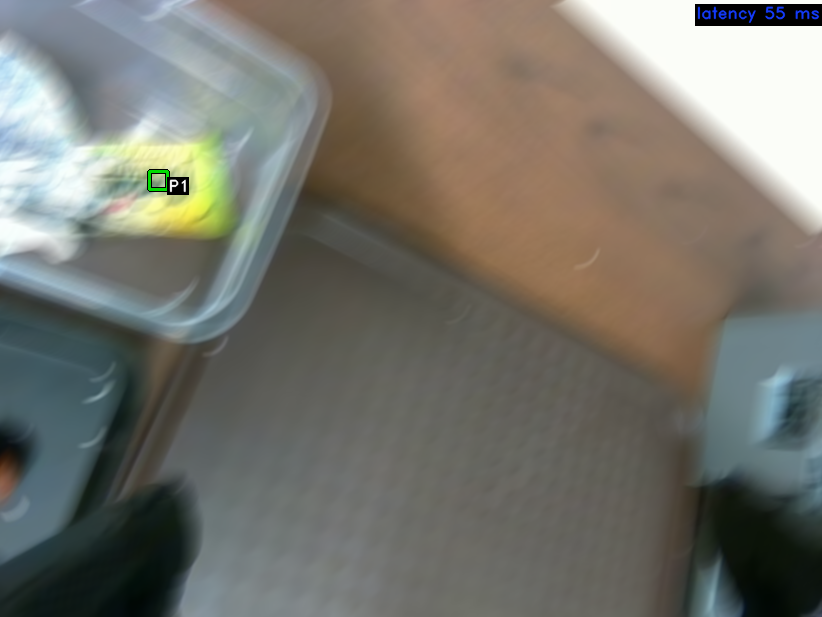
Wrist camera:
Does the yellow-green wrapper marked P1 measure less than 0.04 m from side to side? no
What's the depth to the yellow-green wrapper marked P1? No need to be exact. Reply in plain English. Relative to the camera, the yellow-green wrapper marked P1 sits at a depth of 0.30 m.
